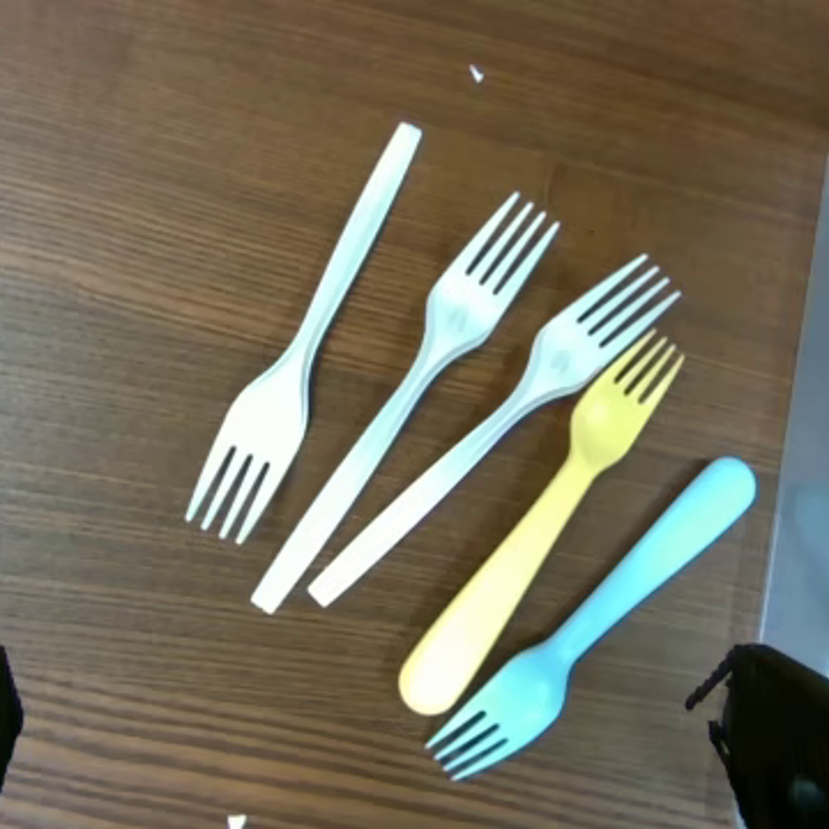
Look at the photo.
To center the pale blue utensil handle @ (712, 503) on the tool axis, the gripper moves 126 millimetres to the right and 78 millimetres down.
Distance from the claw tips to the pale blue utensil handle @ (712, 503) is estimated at 221 millimetres.
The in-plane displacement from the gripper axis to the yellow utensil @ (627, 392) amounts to 96 millimetres to the right and 44 millimetres down.
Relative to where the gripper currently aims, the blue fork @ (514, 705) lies 48 millimetres to the right and 124 millimetres down.
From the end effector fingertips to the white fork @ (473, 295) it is 199 millimetres.
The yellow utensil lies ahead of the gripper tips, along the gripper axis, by 186 millimetres.
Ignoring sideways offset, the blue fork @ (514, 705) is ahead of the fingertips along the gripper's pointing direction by 110 millimetres.
